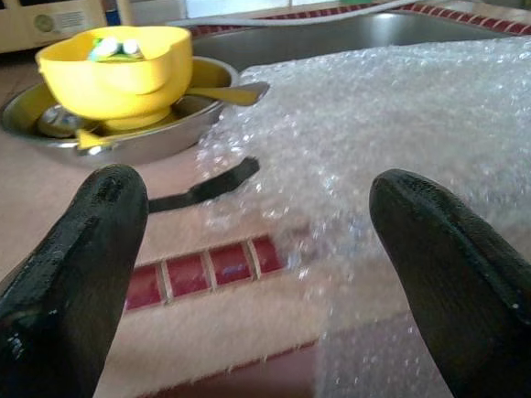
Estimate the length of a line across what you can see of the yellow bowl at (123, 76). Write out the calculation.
Physical size ≈ 10.1 cm
Edge pixels: (43, 76), (190, 76)
Apparent size = 190 - 43 = 147 px
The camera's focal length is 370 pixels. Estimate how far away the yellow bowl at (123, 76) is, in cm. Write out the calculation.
Distance = focal length × physical size / apparent size = 370 × 10.1 / 147 = 25.4 cm
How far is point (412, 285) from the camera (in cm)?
8.4
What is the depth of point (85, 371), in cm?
6.6
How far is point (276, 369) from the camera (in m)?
0.200
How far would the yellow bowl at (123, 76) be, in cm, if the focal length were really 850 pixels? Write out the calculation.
Distance = focal length × physical size / apparent size = 850 × 10.1 / 147 = 58.4 cm
